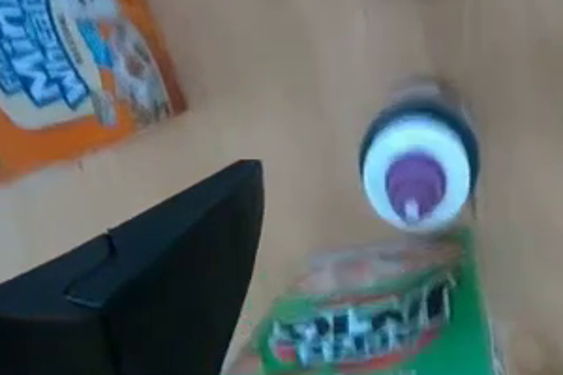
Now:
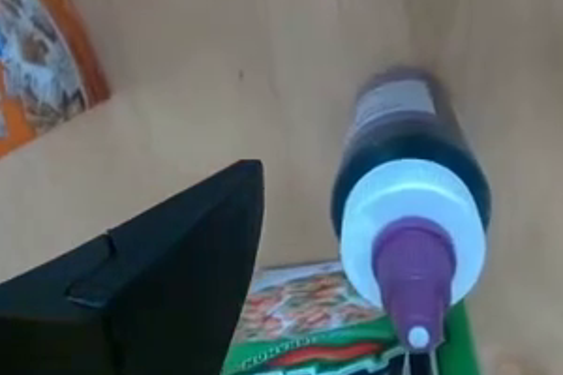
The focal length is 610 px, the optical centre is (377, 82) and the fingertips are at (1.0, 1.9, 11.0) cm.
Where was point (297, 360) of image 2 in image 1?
[339, 305]
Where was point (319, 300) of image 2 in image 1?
[358, 269]
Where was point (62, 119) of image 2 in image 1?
[154, 120]
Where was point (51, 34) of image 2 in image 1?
[146, 57]
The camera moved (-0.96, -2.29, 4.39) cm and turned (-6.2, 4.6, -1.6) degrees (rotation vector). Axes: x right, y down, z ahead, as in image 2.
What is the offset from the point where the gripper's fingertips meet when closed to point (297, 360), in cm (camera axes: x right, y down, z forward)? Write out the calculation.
Same point in image 1: (339, 305)
Lens distortion: small
Without the rotation = (339, 305) rotated by (6.2, -4.6, 1.6) degrees = (286, 232)
Shift in y = 232 - 360 = -128 px
Pixels from centre = 232 - 82 = 150 px
Depth = (focal length × move down - pixels from centre × move ahead) / shift = (610 × (-2.29) - 150 × 4.39) / (-128) = (-1396.9 - 658.5) / (-128) = -2055.4 / (-128) = 16.1 cm
Right of the camera = (x - centre x) × depth / focal length = (297 - 377) × 16.1 / 610 = -2.1 cm
Down from the camera = (y - centre y) × depth / focal length = (360 - 82) × 16.1 / 610 = 7.3 cm
Offset = (right, down, depth) - fingertips = (-2.1, 7.3, 16.1) - (1.0, 1.9, 11.0) = (-3.1, 5.4, 5.1) cm
Would the fingertips close on that exact spot? no
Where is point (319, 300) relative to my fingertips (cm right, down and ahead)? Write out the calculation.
Same point in image 1: (358, 269)
Lens distortion: small
Without the rotation = (358, 269) rotated by (6.2, -4.6, 1.6) degrees = (306, 198)
Shift in y = 198 - 300 = -102 px
Pixels from centre = 198 - 82 = 116 px
Depth = (focal length × move down - pixels from centre × move ahead) / shift = (610 × (-2.29) - 116 × 4.39) / (-102) = (-1396.9 - 509.24) / (-102) = -1906.14 / (-102) = 18.7 cm
Right of the camera = (x - centre x) × depth / focal length = (319 - 377) × 18.7 / 610 = -1.8 cm
Down from the camera = (y - centre y) × depth / focal length = (300 - 82) × 18.7 / 610 = 6.7 cm
Offset = (right, down, depth) - fingertips = (-1.8, 6.7, 18.7) - (1.0, 1.9, 11.0) = (-2.8, 4.8, 7.7) cm
Would the fingertips close on that exact spot? no
